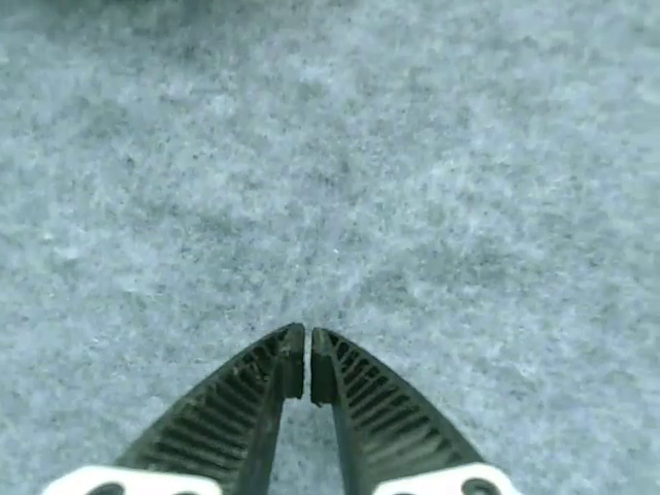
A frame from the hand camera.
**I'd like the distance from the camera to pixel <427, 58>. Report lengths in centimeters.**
Approximately 14.4 cm.

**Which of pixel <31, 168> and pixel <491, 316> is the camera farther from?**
Pixel <31, 168>.

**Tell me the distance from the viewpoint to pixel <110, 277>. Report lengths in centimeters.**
Approximately 14.4 cm.

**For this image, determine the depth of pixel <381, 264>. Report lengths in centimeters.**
Approximately 13.6 cm.

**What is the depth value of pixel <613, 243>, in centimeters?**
Approximately 13.1 cm.

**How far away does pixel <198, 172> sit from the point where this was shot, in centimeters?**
Approximately 14.6 cm.

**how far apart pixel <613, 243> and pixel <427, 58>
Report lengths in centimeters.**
Approximately 7.7 cm.

